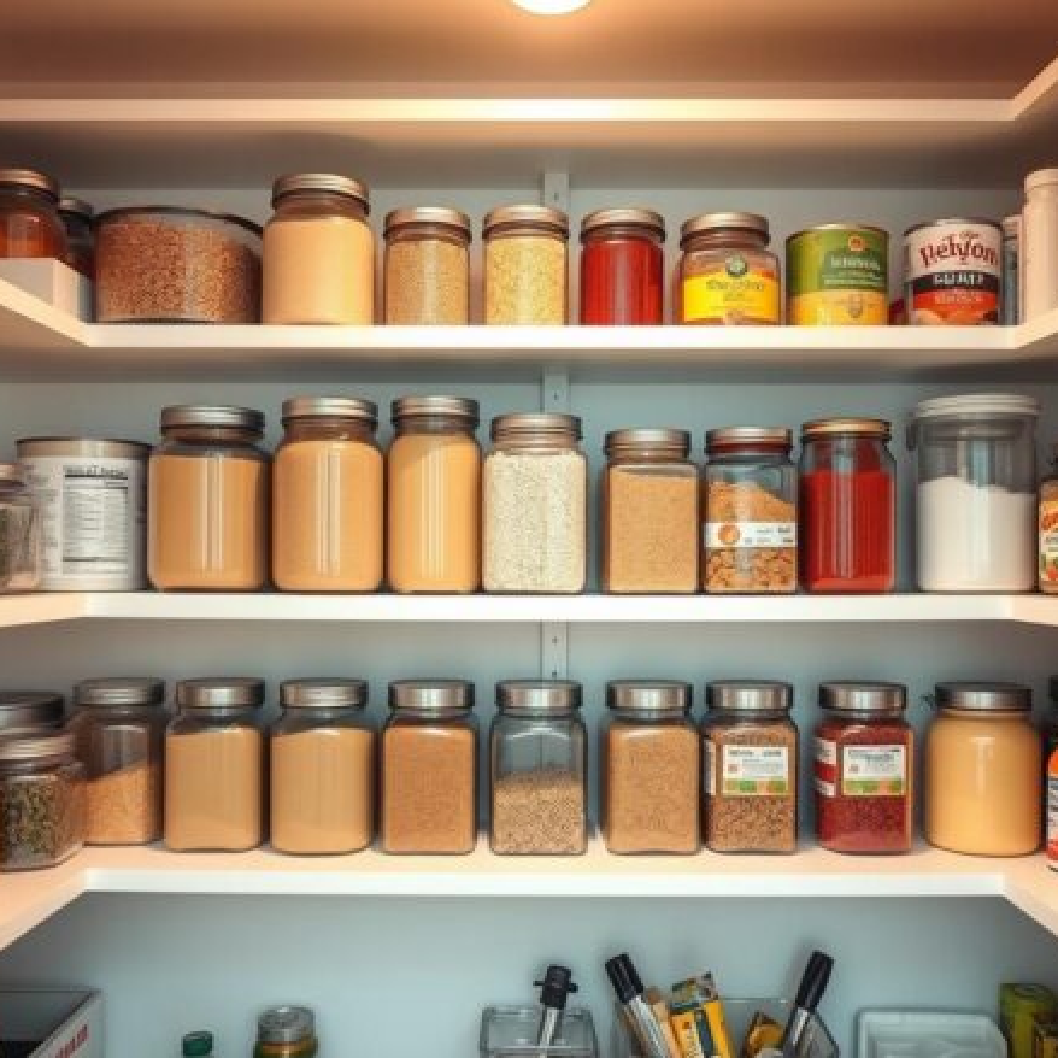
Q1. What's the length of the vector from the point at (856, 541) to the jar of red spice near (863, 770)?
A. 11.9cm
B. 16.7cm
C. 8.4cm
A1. B. 16.7cm

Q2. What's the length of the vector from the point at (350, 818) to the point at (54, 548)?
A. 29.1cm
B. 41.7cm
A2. A. 29.1cm

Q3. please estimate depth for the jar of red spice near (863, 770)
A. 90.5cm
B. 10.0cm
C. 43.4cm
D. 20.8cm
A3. A. 90.5cm

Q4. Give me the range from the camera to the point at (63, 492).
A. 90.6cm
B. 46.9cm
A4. A. 90.6cm

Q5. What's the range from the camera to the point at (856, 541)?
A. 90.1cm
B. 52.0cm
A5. A. 90.1cm

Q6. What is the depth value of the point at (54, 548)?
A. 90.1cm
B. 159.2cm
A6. A. 90.1cm

